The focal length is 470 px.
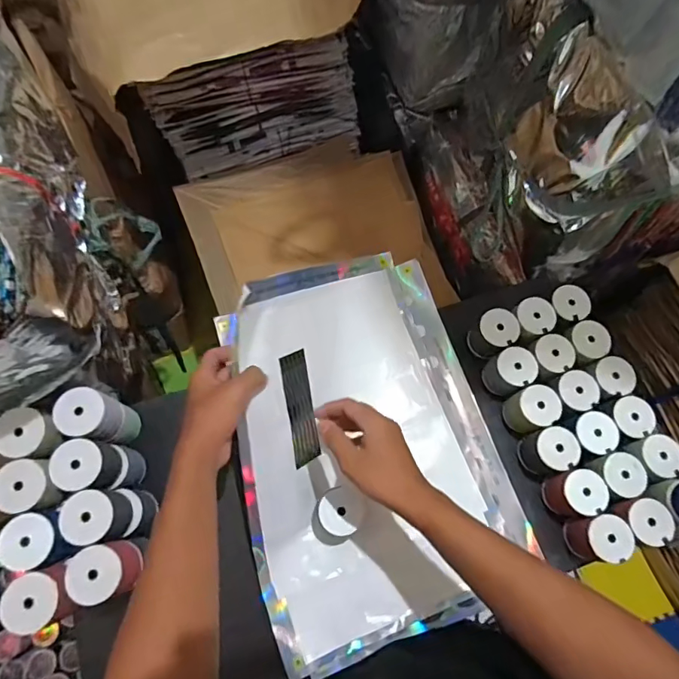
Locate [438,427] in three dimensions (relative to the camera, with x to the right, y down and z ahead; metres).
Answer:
(0.140, 0.125, 0.669)

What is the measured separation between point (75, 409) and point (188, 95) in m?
0.559

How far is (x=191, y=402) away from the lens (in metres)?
0.490

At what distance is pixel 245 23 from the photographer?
66.5cm

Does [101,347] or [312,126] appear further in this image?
[312,126]

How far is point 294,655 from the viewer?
565 mm

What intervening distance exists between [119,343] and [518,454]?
1.881 feet

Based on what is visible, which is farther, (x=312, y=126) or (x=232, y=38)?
(x=312, y=126)

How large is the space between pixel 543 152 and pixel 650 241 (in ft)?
1.113

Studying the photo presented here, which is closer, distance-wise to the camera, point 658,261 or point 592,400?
point 592,400

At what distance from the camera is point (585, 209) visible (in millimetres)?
633

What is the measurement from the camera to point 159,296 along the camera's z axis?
1116 millimetres

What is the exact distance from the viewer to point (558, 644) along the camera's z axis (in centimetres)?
36.8

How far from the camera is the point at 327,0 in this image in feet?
2.140

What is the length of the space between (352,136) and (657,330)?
27.85 inches

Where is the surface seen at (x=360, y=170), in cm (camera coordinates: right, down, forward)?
(4.1, -32.3, 90.4)

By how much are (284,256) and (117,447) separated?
42.8cm

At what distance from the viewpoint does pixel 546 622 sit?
377mm

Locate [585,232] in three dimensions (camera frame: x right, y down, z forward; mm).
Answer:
(360, -157, 693)

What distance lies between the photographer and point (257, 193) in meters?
0.892

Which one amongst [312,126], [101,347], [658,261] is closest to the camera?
[101,347]

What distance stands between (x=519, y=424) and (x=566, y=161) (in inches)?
13.45

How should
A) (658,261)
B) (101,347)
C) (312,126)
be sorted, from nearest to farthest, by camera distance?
(101,347)
(658,261)
(312,126)
